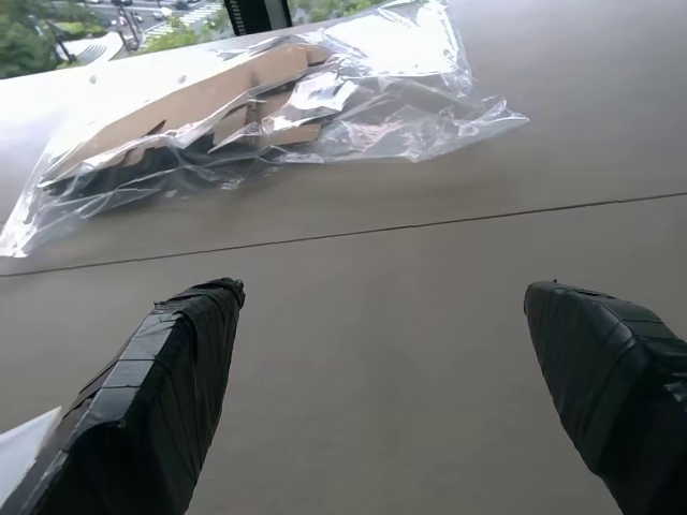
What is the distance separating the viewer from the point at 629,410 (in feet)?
0.211

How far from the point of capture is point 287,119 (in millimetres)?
291

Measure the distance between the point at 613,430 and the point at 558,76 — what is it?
32.9 cm

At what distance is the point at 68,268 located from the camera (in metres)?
0.271

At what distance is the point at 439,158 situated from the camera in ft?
0.858

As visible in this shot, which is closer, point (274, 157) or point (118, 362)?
point (118, 362)

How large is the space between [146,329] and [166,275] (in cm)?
19.4

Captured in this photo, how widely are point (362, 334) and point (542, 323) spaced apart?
0.098m

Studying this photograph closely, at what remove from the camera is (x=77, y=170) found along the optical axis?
0.306m

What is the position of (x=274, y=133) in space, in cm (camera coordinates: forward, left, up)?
(28.7, 4.3, 8.4)

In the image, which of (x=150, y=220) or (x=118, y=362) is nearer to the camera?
(x=118, y=362)

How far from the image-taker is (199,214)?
282 millimetres

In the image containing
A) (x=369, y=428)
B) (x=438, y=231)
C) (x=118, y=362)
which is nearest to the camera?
(x=118, y=362)

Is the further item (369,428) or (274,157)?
(274,157)

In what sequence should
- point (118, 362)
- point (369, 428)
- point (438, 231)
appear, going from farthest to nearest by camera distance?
point (438, 231), point (369, 428), point (118, 362)

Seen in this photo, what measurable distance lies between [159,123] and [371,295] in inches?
8.42

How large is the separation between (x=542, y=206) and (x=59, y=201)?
326 millimetres

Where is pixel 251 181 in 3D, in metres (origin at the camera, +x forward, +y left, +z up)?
(0.296, 0.060, 0.053)

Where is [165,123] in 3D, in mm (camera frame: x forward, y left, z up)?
(306, 125, 97)

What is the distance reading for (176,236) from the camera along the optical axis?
27.2cm

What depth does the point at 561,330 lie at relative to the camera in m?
0.084

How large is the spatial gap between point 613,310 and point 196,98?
0.310m

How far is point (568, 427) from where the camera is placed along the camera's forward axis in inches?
3.23
